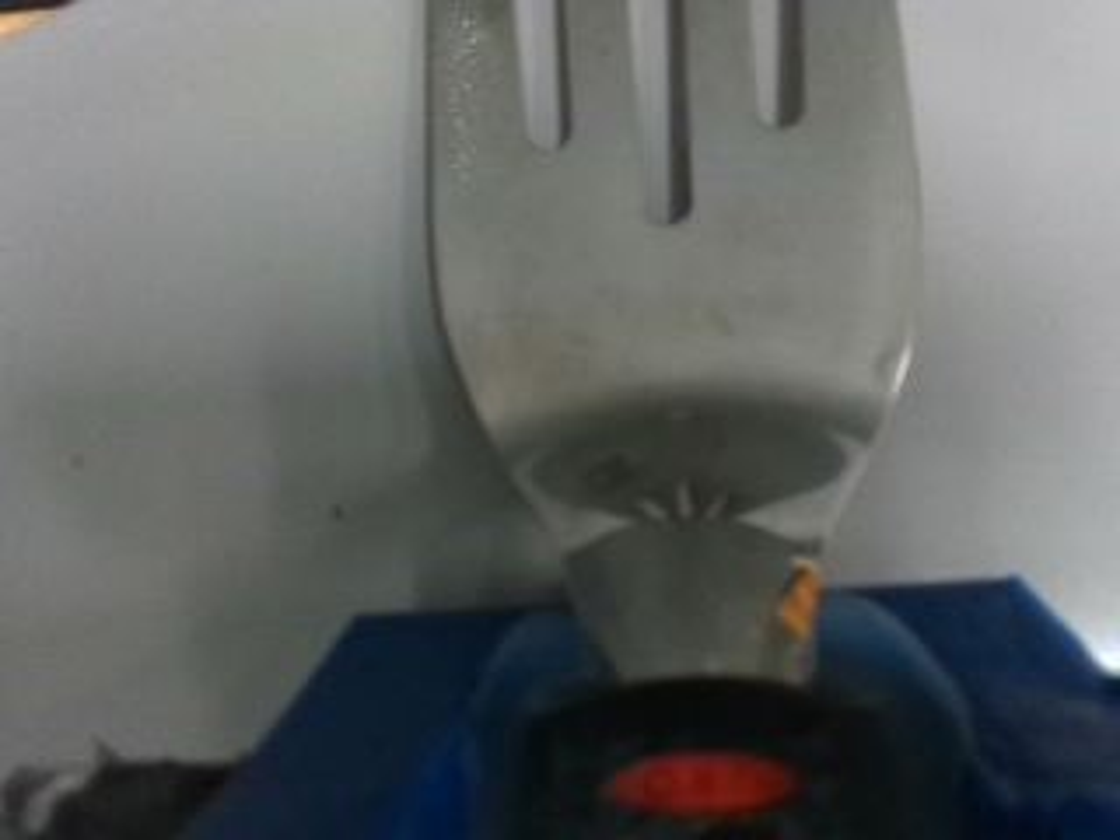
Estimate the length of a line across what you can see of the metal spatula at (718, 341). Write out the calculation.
Real size ≈ 3.9 cm
Opposite edges: (453, 341), (908, 341)
Size in pixels = 908 - 453 = 455 px
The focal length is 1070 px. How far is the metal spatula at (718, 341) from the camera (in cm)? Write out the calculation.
Depth = focal length × real size / size in pixels = 1070 × 3.9 / 455 = 9.2 cm
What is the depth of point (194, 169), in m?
0.101
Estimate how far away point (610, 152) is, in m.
0.094
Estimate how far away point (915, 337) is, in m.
0.092
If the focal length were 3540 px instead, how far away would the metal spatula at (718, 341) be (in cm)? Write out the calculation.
Depth = focal length × real size / size in pixels = 3540 × 3.9 / 455 = 30.3 cm
